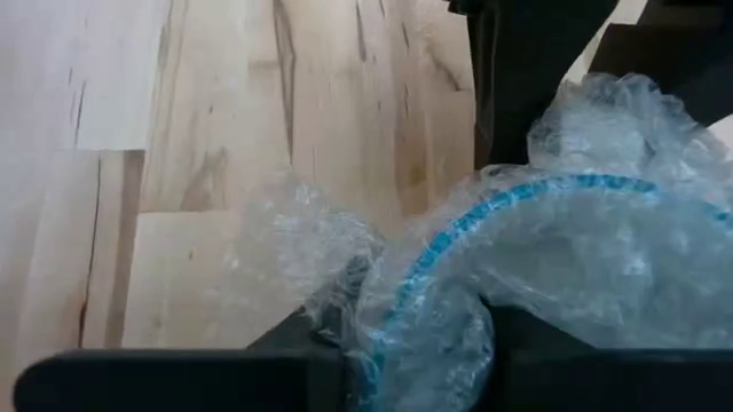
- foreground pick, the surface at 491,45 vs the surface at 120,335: the surface at 491,45
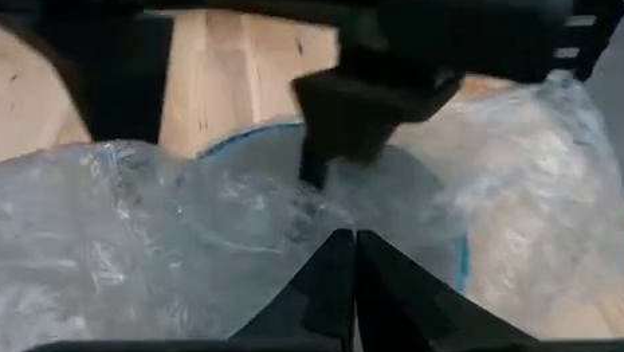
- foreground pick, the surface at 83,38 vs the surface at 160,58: the surface at 83,38
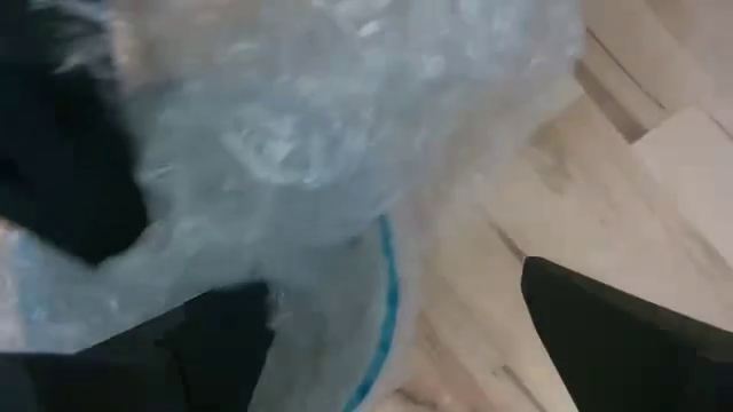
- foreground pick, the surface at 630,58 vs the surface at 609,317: the surface at 609,317
